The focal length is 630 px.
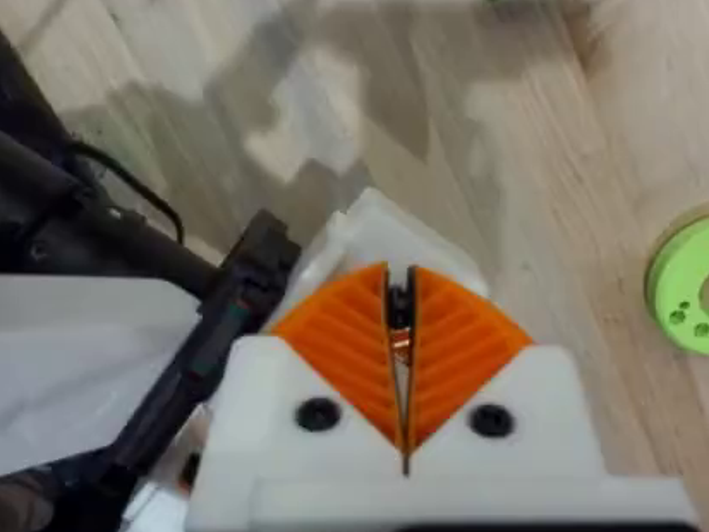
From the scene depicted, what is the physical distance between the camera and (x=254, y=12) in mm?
352

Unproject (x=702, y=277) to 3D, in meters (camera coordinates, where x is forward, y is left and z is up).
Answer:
(0.370, -0.211, -0.007)

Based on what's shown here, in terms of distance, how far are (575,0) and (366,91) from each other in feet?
0.42

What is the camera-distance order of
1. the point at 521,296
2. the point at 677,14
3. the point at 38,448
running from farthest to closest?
the point at 521,296, the point at 677,14, the point at 38,448

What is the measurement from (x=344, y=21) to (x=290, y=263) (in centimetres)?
19.7

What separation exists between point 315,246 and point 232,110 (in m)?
0.20

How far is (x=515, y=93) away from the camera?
359 mm

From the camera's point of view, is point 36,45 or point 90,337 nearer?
point 90,337

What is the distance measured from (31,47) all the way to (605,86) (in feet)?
1.08

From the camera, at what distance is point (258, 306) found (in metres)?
0.20

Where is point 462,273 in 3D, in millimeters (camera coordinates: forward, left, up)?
(217, -38, -3)

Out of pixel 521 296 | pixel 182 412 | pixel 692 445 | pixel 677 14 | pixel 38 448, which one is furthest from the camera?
pixel 692 445

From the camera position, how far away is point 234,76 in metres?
0.36

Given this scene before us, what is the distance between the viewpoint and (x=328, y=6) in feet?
1.14

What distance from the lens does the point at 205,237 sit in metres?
0.40

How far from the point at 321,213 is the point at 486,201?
102 mm

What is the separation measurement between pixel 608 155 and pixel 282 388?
28.9cm

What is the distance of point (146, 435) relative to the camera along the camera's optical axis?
0.21 meters

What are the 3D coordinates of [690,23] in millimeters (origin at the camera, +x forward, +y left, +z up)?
(342, -190, 138)

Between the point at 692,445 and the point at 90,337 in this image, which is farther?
the point at 692,445

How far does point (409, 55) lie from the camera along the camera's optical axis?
355mm

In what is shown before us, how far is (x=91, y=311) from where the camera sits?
0.552ft

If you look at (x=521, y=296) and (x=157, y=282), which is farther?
(x=521, y=296)
